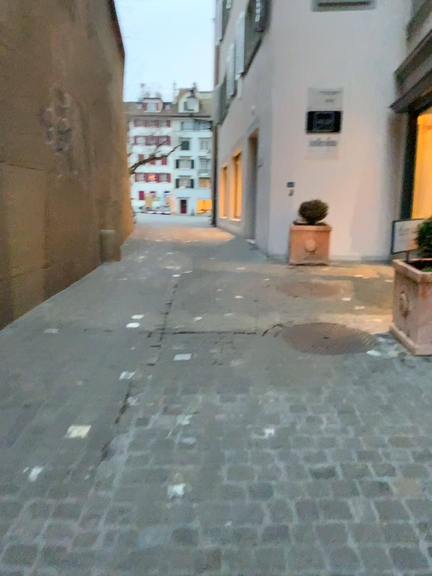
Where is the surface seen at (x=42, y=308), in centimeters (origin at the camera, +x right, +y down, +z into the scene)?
(-146, 23, 405)

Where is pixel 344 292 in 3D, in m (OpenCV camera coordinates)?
(1.29, 0.11, 4.77)

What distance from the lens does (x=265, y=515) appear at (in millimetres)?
1680

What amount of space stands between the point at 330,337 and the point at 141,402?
1559mm

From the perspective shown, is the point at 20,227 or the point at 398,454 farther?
the point at 20,227

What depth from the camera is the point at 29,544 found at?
1.56m

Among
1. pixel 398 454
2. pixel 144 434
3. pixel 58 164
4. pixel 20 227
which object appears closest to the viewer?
pixel 398 454

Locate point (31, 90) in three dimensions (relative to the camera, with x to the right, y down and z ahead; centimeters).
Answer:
(-154, -161, 400)

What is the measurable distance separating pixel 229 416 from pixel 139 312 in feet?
6.22

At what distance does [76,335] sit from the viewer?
11.2ft

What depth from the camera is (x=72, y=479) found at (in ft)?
6.21

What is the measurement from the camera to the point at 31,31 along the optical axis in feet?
13.4

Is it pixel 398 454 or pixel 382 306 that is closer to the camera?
pixel 398 454

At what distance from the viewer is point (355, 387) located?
2.66m

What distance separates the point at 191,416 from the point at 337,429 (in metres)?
0.71

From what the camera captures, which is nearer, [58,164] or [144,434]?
[144,434]

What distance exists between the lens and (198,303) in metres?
4.33

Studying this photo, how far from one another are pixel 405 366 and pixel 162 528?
1.87m

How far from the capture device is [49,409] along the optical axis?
2.40m

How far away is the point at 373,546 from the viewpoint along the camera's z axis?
1.53 meters

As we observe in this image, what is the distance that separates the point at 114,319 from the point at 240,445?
2.01m

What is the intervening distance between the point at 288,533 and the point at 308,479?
31 centimetres

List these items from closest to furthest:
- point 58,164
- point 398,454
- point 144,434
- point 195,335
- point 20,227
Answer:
1. point 398,454
2. point 144,434
3. point 195,335
4. point 20,227
5. point 58,164
